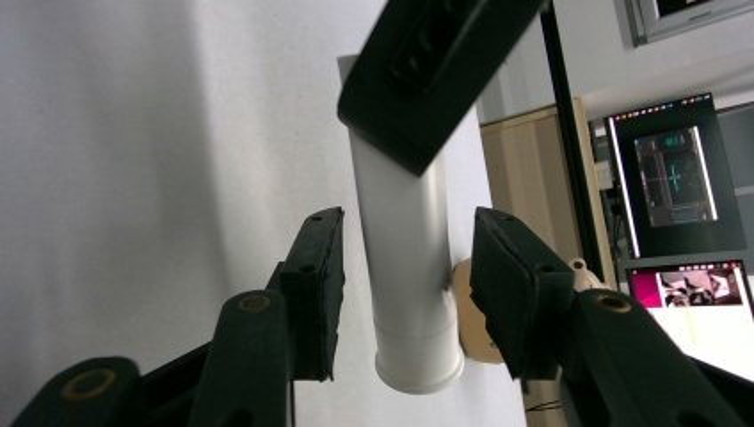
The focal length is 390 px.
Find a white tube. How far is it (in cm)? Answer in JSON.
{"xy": [401, 198], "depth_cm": 8.7}
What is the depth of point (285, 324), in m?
0.06
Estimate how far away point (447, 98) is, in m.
0.07
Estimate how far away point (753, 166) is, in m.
1.46
